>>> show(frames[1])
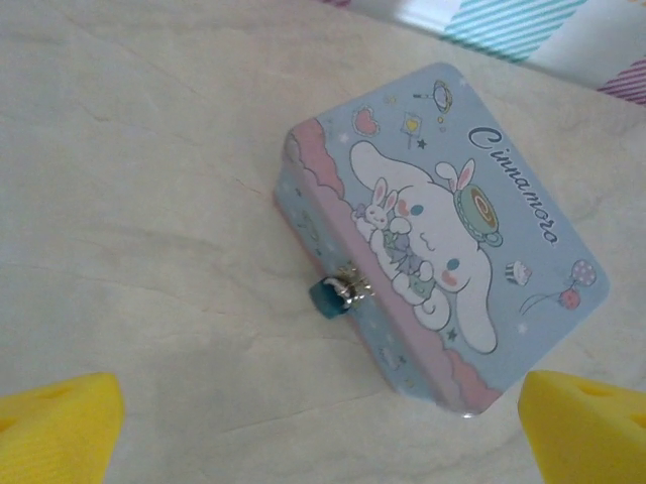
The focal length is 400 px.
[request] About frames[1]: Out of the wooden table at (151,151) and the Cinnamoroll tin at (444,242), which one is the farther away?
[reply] The wooden table
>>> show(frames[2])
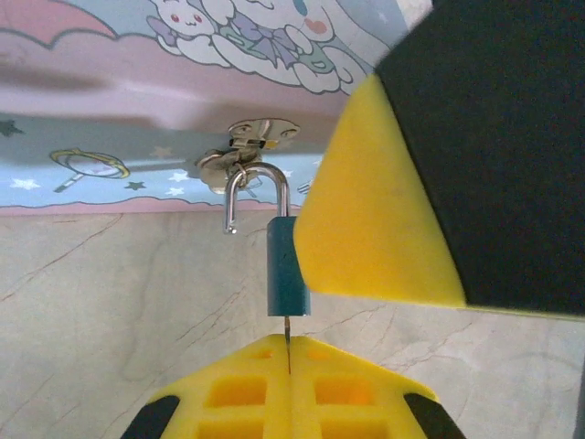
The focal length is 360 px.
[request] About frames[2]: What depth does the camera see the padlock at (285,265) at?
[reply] Approx. 9.3 centimeters
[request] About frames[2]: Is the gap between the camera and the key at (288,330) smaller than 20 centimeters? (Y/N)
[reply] Y
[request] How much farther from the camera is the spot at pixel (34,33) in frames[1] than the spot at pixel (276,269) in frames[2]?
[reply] 17.4 centimeters
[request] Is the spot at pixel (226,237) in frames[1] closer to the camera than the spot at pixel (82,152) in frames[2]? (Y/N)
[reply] N
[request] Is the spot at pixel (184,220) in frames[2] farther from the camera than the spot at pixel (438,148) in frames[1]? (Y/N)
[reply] N
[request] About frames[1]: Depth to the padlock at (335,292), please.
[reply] Approx. 23.6 centimeters
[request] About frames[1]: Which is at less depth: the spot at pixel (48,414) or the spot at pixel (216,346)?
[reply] The spot at pixel (48,414)
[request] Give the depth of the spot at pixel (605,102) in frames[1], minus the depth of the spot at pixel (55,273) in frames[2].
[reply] 26.5 centimeters
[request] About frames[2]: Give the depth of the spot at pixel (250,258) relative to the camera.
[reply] Approx. 15.9 centimeters
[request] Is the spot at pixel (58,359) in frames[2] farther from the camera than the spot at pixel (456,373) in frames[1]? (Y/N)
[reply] N
